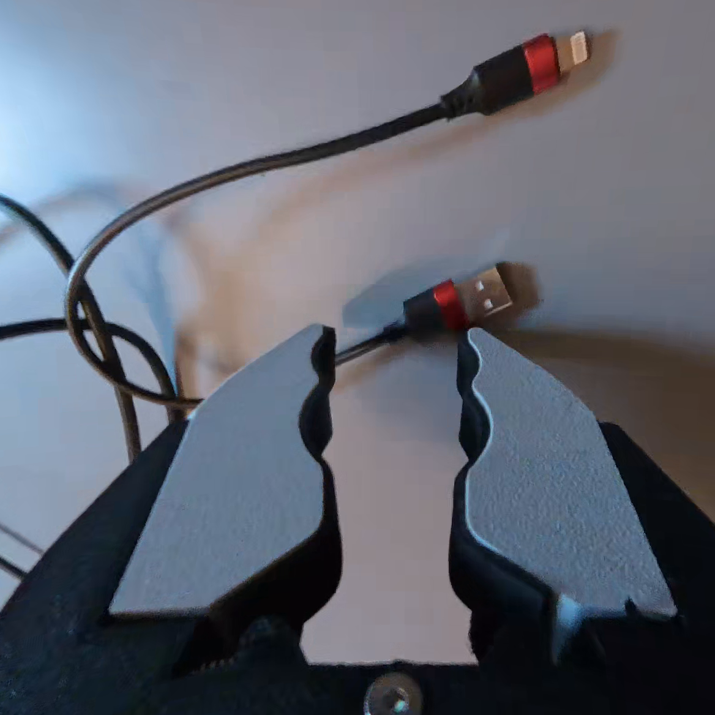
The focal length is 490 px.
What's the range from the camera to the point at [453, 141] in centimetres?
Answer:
12.4
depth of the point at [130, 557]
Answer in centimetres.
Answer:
7.1
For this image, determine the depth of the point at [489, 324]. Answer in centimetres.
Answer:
14.1
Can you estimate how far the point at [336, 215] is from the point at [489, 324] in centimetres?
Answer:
5.3
